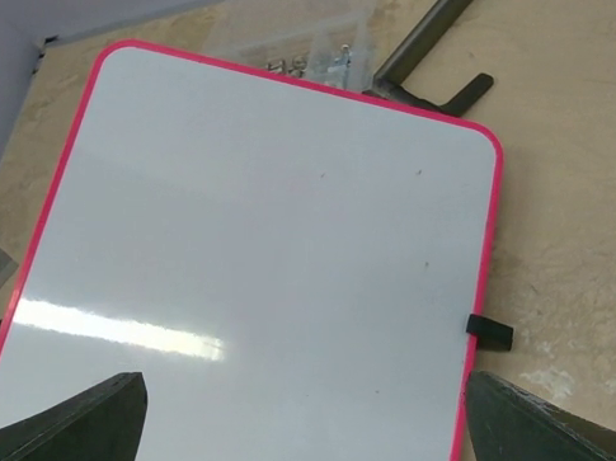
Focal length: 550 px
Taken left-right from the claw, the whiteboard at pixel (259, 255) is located 3.1 cm left.
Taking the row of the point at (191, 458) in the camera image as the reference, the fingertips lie above it.
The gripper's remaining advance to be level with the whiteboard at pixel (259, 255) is 18.9 cm.
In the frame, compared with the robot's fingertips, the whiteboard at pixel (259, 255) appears higher.
